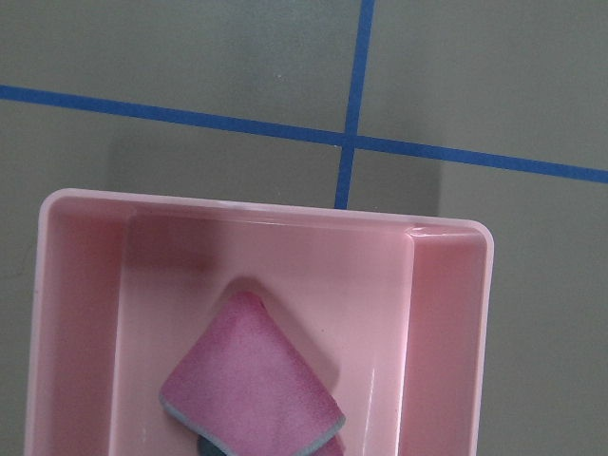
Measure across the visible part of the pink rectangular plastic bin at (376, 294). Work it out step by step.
True size ~ 24.4 cm
Edges: (34, 321), (483, 351)
Apparent size = sqrt((483 - 34)**2 + (351 - 321)**2) = 450 px
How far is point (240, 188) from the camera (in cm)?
33.7
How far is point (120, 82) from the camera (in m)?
0.328
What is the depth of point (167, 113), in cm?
33.1
